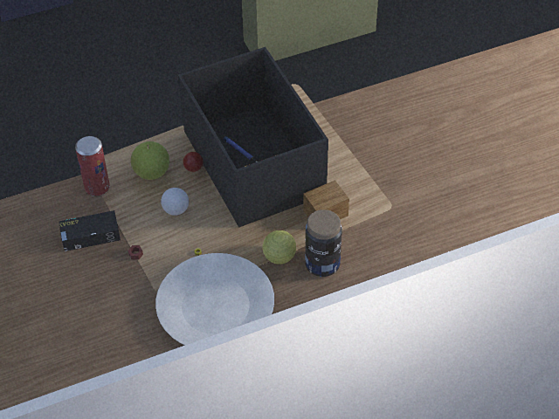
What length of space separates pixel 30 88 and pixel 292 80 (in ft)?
2.76

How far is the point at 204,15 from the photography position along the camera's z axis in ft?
12.19

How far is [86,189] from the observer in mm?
2265

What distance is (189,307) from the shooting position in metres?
2.09

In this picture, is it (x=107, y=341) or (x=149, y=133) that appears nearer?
(x=107, y=341)

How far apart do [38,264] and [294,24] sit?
5.180 ft

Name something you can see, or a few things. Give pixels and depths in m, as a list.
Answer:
- block (327, 200): 2.190 m
- jar (323, 243): 2.048 m

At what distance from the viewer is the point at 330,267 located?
6.931 feet

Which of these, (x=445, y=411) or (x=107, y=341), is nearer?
(x=107, y=341)

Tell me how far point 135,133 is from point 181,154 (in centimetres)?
104.7

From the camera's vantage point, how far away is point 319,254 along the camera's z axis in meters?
2.08

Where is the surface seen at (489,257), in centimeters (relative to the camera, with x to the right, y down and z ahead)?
(35.1, 8.0, 182.0)

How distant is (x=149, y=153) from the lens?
2.25m

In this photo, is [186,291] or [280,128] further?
[280,128]

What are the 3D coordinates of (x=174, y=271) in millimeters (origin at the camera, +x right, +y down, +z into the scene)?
(-205, 122, 2124)

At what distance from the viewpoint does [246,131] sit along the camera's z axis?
2.39 meters

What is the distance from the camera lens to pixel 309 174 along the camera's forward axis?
7.196 feet

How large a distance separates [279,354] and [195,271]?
1.342 feet
